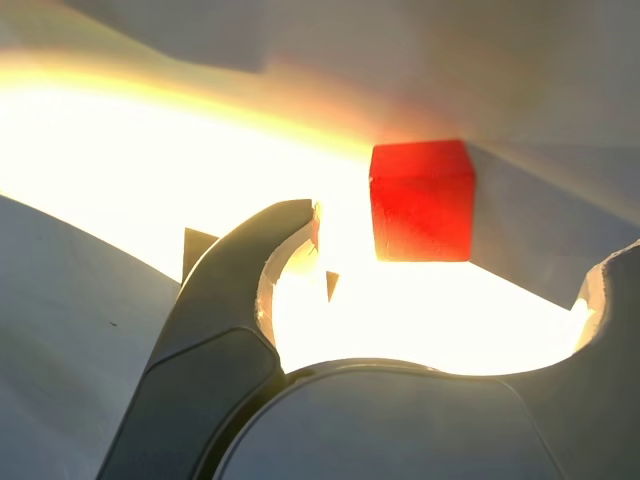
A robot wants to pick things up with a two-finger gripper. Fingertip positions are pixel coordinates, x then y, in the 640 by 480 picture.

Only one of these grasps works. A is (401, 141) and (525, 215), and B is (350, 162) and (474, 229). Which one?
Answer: B

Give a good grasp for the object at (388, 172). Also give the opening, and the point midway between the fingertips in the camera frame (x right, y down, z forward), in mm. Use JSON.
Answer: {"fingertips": [[352, 193], [491, 187]], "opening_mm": 62, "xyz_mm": [47, -23, 179]}

